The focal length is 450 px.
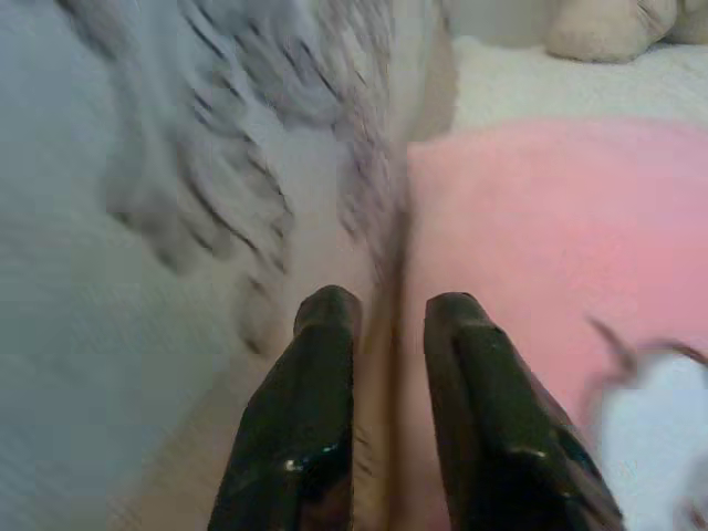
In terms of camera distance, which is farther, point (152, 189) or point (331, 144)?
point (331, 144)

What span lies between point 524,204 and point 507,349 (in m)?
0.15

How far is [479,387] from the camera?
0.220 ft

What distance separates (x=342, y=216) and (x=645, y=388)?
0.376 feet

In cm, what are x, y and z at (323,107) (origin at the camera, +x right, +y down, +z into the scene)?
(-1.2, -5.7, 16.3)

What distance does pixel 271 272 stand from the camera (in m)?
0.12

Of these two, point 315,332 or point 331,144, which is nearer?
point 315,332

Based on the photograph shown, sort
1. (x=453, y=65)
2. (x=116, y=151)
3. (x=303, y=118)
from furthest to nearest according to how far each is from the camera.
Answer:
(x=453, y=65) → (x=303, y=118) → (x=116, y=151)

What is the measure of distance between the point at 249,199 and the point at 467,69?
920mm

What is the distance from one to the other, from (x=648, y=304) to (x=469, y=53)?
3.302 feet

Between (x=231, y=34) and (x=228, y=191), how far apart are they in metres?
0.04

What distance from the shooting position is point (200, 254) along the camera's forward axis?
0.10 metres

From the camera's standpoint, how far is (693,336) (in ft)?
0.45

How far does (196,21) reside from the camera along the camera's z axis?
10.1cm

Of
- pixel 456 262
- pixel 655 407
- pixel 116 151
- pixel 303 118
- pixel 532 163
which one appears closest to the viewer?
pixel 116 151

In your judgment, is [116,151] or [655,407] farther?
[655,407]

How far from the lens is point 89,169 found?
74 mm

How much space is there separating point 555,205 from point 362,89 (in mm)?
105

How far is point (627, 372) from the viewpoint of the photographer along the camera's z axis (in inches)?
5.14

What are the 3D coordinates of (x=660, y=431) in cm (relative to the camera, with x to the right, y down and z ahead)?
(7.9, 4.3, 11.8)

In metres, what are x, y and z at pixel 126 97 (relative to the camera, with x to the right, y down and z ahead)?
(-0.042, -0.030, 0.082)

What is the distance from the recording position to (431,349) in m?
0.09

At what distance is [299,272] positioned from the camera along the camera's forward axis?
0.14 m
